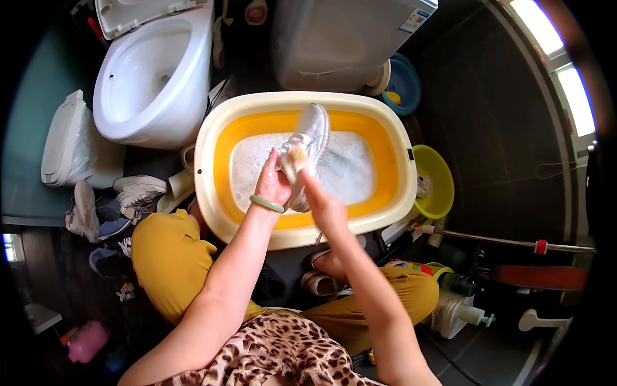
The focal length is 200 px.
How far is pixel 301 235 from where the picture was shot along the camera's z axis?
0.536m

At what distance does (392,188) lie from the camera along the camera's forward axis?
2.408 ft

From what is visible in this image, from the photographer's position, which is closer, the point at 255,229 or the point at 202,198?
the point at 255,229

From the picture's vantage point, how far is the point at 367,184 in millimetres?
793

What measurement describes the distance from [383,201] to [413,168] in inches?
7.02

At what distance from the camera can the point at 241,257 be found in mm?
319

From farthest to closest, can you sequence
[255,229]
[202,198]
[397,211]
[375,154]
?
[375,154], [397,211], [202,198], [255,229]

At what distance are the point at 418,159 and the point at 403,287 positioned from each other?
2.337 feet

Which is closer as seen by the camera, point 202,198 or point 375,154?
point 202,198

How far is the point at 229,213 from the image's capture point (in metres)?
0.539

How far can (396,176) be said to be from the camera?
2.387 feet

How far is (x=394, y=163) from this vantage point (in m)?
0.733

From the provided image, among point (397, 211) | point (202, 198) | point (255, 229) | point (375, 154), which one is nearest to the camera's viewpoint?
point (255, 229)

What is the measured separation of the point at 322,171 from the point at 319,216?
14.28 inches

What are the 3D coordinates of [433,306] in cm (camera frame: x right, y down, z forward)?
(32.7, 28.3, 34.3)

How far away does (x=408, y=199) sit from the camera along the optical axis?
0.648m

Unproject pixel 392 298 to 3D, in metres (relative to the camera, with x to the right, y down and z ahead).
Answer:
(0.173, 0.200, 0.303)

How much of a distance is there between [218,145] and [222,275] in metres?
0.428

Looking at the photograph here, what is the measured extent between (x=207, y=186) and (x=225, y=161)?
0.156m

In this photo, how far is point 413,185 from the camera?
664 millimetres

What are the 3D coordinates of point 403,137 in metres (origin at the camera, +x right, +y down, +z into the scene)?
(0.407, -0.214, 0.683)

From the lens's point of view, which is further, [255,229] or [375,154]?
[375,154]

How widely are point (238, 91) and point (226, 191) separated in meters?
0.445
